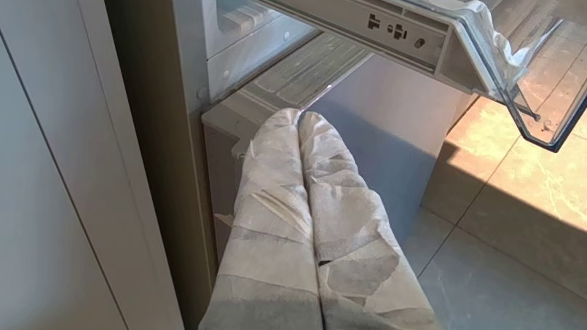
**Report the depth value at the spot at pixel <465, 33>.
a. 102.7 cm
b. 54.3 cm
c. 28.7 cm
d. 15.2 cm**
c. 28.7 cm

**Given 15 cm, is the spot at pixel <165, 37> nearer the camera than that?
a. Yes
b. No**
b. No

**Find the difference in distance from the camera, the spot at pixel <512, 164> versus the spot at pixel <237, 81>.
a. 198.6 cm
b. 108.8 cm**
b. 108.8 cm

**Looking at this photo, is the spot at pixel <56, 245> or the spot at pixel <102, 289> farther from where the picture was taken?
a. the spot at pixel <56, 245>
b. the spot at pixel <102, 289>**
b. the spot at pixel <102, 289>

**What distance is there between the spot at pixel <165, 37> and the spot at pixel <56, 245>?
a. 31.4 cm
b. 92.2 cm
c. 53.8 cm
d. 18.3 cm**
d. 18.3 cm

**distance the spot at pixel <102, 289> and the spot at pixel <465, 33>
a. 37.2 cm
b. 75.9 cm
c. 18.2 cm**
a. 37.2 cm

